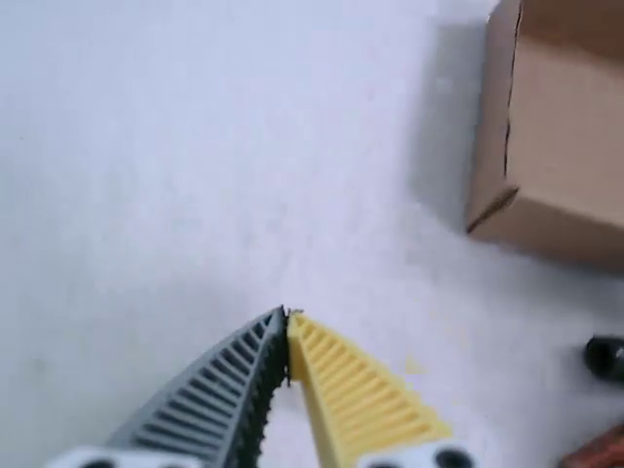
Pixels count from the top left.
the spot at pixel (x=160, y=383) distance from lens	15.7 cm
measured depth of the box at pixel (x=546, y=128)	22.2 cm
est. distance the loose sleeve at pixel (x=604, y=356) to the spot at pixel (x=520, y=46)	16.7 cm
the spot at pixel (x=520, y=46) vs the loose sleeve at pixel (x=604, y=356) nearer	The loose sleeve at pixel (x=604, y=356)
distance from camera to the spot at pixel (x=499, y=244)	19.5 cm
